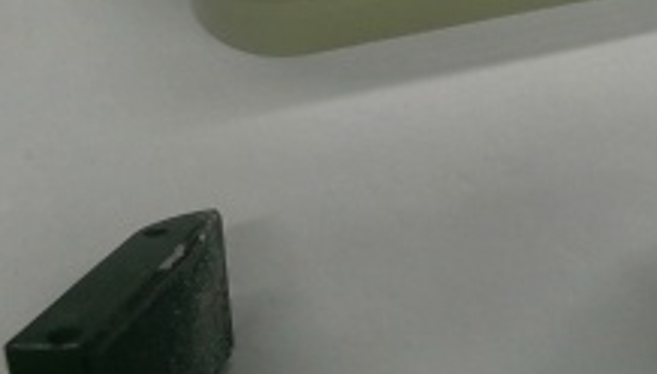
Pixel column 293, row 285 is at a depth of 10.8 cm.
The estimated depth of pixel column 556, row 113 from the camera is 11.9 cm.
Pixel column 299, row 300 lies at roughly 10.6 cm from the camera.
